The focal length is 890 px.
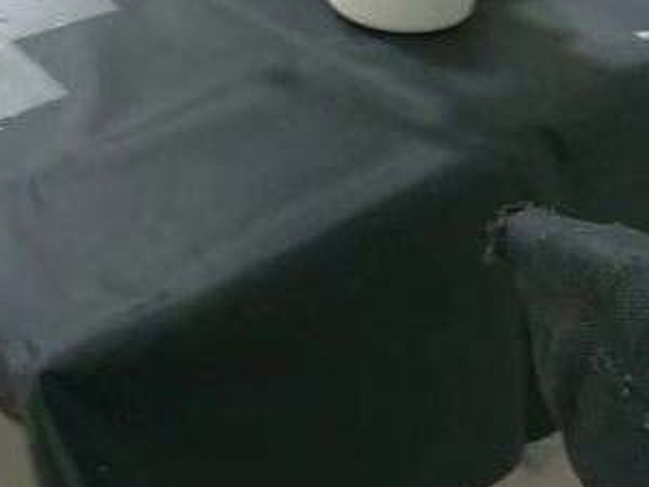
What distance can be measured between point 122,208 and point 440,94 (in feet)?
0.380

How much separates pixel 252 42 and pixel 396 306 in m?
0.115

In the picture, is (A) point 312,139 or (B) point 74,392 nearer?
(B) point 74,392

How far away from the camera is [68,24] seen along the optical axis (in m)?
0.314

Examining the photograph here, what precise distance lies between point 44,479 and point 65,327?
0.113 ft

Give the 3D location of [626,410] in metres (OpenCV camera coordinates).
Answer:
(0.027, 0.015, 0.085)

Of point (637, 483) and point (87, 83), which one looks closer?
point (637, 483)

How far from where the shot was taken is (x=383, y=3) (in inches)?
12.21

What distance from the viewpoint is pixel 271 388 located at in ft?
0.766

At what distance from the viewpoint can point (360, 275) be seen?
243 millimetres

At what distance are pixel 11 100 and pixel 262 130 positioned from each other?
8.3 cm

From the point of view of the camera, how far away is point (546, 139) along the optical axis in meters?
0.281

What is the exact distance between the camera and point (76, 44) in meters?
0.304

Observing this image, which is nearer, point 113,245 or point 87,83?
point 113,245

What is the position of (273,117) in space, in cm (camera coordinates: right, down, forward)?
(-1.6, -3.9, 27.3)

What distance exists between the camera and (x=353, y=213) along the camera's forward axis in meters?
0.242

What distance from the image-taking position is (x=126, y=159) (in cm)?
25.0

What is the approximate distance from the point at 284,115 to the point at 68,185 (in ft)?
0.240

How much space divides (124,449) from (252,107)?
0.118 meters

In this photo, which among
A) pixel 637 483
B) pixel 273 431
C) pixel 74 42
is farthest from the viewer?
pixel 74 42

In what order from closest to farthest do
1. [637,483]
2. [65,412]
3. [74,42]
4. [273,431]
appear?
1. [637,483]
2. [65,412]
3. [273,431]
4. [74,42]

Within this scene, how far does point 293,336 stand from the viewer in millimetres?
233

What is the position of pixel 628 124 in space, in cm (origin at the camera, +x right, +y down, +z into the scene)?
(9.9, -4.0, 30.3)
